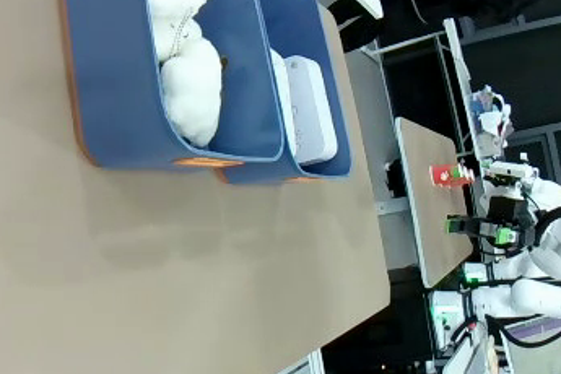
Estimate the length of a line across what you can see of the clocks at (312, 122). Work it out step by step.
Physical size ≈ 13.4 cm
Opposite edges: (306, 57), (317, 161)
Apparent size = √((317 - 306)² + (161 - 57)²) = 105 px
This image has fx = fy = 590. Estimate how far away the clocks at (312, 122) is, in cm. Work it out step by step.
Depth = focal length × physical size / apparent size = 590 × 13.4 / 105 = 75.3 cm
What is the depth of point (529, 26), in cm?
439.9
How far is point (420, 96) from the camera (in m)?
4.90
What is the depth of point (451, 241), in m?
2.41
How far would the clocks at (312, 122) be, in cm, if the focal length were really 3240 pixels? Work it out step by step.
Depth = focal length × physical size / apparent size = 3240 × 13.4 / 105 = 413.5 cm
